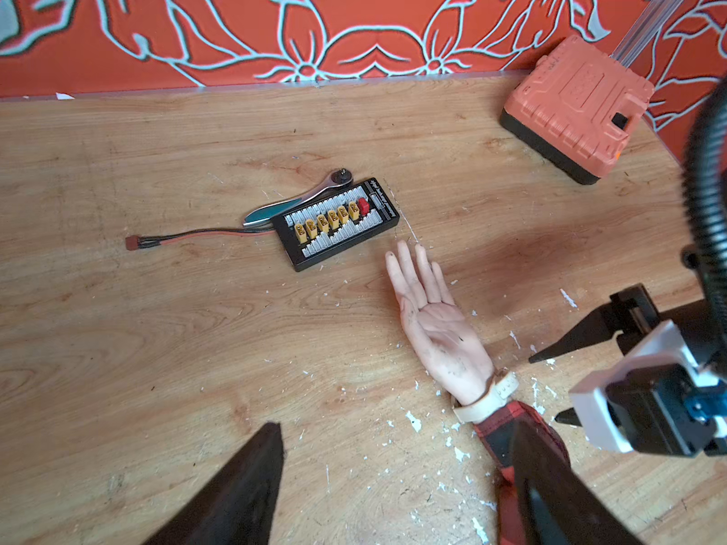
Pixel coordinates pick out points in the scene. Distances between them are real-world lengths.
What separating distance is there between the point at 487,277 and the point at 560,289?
10.2 centimetres

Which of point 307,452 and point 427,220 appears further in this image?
point 427,220

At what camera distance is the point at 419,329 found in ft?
0.99

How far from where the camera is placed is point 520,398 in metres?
0.33

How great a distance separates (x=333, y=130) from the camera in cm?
45.8

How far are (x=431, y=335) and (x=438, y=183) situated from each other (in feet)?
0.75

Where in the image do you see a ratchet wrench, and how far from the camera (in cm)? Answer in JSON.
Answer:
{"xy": [323, 188], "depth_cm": 41.4}

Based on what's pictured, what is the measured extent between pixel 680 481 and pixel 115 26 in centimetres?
82.7

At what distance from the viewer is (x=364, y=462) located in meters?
0.30

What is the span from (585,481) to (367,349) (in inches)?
10.22

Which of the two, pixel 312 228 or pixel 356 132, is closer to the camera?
pixel 312 228

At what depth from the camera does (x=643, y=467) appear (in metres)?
0.31

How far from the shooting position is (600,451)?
0.31 meters

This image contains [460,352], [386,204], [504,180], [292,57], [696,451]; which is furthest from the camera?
[292,57]

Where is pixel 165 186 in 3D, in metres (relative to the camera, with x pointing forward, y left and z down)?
(0.400, 0.239, -0.100)

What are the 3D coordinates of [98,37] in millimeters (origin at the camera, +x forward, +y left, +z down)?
(412, 329, -277)

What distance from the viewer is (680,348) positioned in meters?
0.17

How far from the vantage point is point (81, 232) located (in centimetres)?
36.9
